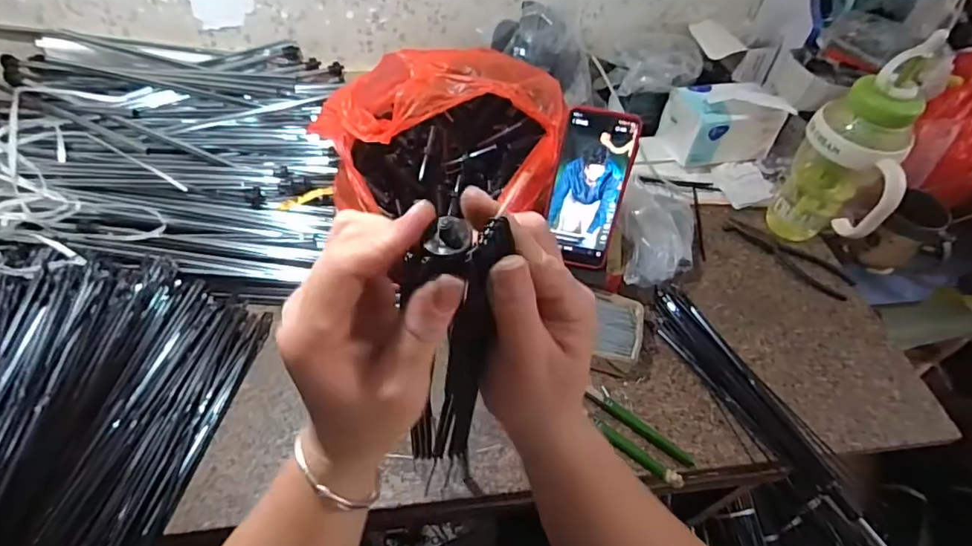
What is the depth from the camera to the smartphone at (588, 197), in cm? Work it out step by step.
Opposite edges: (609, 110), (572, 266)
Real size across the view ~ 17.2 cm
Apparent size = sqrt((609 - 572)**2 + (266 - 110)**2) = 160 px
Focal length ~ 520 px
Distance = focal length * real size / apparent size = 520 * 17.2 / 160 = 55.9 cm
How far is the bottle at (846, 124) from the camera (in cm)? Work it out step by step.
Opposite edges: (941, 30), (842, 237)
Real size across the view ~ 28.0 cm
Apparent size = sqrt((941 - 842)**2 + (237 - 30)**2) = 229 px
Distance = focal length * real size / apparent size = 520 * 28.0 / 229 = 63.6 cm
